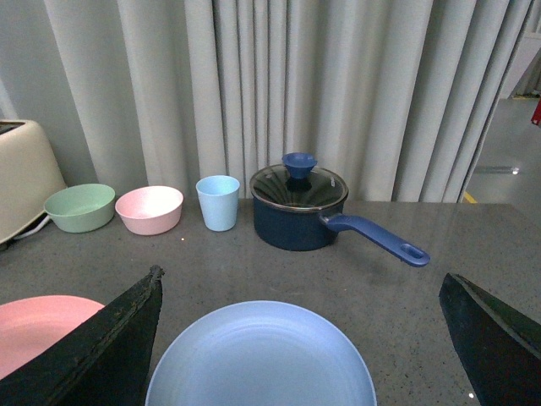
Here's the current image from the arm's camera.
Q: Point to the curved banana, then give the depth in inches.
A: Can't see any curved banana
Q: What's the camera's distance to the light blue plate @ (261, 360) in inches? Digits only.
A: 15.2
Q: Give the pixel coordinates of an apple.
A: No apple in view
